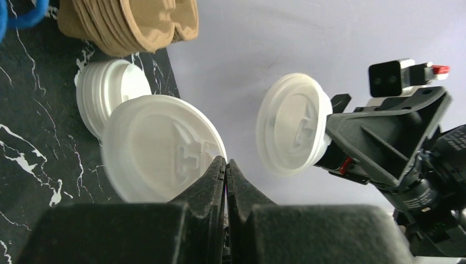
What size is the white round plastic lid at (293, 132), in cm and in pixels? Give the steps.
Real span ≈ 8.7 cm
Opposite edges: (292, 175), (296, 73)
Span in pixels = √((296 − 292)² + (175 − 73)²) = 102 px
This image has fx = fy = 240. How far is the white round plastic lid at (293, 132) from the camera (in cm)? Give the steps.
Depth = focal length × real span / span in pixels = 240 × 8.7 / 102 = 20.5 cm
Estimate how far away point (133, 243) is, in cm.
3.0
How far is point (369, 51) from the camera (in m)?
0.457
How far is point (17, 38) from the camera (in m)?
0.176
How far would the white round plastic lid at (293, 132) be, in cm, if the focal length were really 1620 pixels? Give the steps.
Depth = focal length × real span / span in pixels = 1620 × 8.7 / 102 = 138.2 cm
